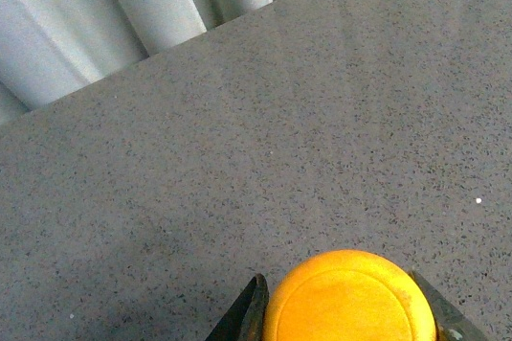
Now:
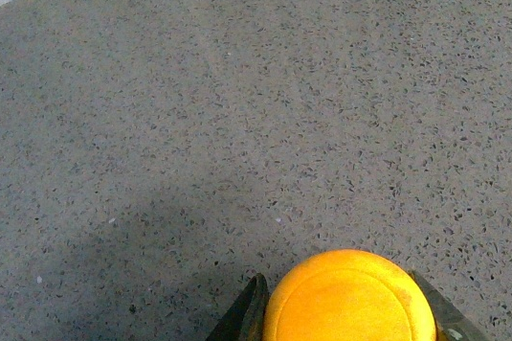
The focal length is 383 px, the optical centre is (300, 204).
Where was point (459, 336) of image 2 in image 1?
on the gripper
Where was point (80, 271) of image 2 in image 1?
[159, 339]
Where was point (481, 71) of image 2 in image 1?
[475, 180]
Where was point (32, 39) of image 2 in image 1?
[96, 127]
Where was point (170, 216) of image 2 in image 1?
[231, 294]
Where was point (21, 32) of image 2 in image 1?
[87, 120]
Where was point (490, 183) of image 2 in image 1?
[485, 275]
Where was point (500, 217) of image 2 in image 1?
[493, 303]
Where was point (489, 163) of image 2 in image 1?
[483, 258]
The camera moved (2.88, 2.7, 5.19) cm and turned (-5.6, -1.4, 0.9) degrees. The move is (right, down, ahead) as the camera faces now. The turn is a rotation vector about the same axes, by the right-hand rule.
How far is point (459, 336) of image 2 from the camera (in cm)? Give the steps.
In image 1: it moves with the camera, so can't triangulate
Estimated depth ≈ 7.4 cm
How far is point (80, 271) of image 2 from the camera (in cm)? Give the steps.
In image 1: (159, 339)
Lens distortion: small
Without the rotation = (159, 339) rotated by (5.6, 1.4, -0.9) degrees = (175, 299)
Parallax in x = 175 − 80 = 95 px
Pixels from centre = 175 − 300 = -125 px
Depth = (focal length × move right − pixels from centre × move ahead) / parallax = (383 × 2.88 − (-125) × 5.19) / 95 = (1103.04 − (-648.75)) / 95 = 1751.79 / 95 = 18.4 cm
